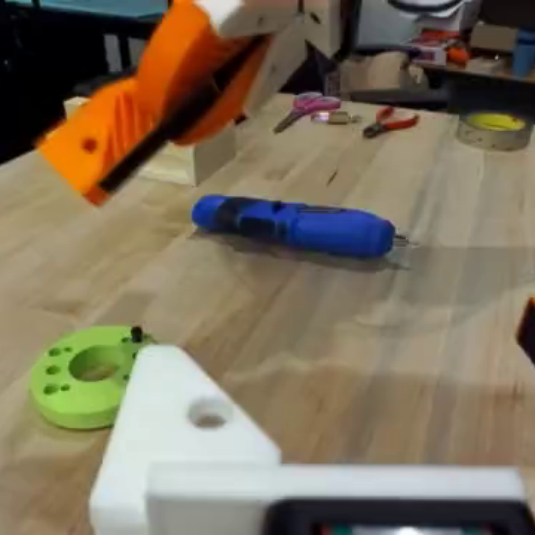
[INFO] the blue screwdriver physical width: 42 millimetres
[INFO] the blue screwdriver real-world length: 225 millimetres
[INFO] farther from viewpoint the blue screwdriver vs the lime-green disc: The blue screwdriver
